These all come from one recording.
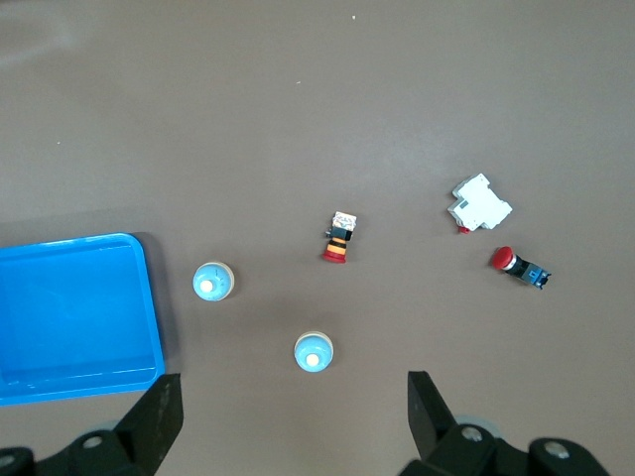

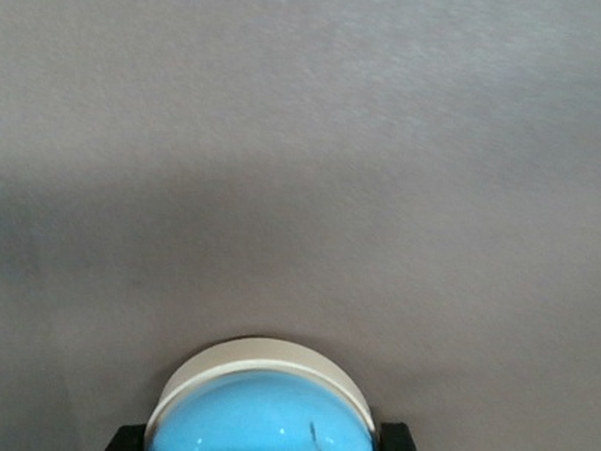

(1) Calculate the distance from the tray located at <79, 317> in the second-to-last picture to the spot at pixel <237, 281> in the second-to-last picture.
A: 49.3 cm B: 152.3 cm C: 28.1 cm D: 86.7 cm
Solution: C
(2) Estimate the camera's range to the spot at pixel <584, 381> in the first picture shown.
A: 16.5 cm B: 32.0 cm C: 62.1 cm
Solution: C
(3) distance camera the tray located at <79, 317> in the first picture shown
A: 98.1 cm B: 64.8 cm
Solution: B
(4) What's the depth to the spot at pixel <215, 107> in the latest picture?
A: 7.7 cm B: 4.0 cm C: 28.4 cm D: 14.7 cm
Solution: D
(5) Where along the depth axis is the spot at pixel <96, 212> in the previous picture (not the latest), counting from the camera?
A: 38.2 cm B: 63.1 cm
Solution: B
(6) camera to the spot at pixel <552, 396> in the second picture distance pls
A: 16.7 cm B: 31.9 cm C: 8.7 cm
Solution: A
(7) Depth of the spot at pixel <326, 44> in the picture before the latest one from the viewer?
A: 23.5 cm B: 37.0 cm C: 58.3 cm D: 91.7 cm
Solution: C
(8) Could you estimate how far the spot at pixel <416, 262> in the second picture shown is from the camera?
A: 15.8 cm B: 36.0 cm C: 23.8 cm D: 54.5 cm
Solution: A
